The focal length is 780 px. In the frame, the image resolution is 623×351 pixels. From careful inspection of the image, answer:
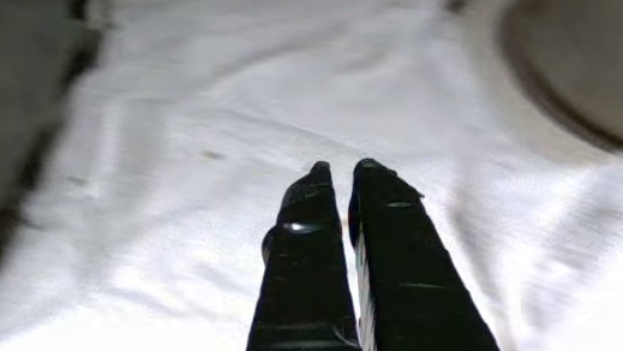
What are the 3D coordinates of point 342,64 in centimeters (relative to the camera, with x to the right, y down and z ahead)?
(2.4, -7.6, 54.4)

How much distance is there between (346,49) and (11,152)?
0.264 m

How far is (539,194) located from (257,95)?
19.9 centimetres

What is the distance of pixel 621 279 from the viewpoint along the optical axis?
0.325 metres

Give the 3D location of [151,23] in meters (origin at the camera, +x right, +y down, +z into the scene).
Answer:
(-0.112, -0.108, 0.562)

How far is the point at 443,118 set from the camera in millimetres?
506

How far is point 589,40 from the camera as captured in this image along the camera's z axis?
477 mm

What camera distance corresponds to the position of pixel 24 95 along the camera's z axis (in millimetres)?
379

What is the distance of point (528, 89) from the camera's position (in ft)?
1.780

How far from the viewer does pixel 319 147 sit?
0.469 meters

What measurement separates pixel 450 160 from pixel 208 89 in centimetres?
16.3

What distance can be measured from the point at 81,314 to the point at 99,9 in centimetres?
28.3

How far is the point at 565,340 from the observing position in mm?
329

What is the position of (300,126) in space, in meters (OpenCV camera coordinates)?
(-0.005, -0.030, 0.488)

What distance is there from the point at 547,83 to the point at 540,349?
0.232 meters

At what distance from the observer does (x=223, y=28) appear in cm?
55.9

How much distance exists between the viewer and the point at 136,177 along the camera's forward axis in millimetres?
442
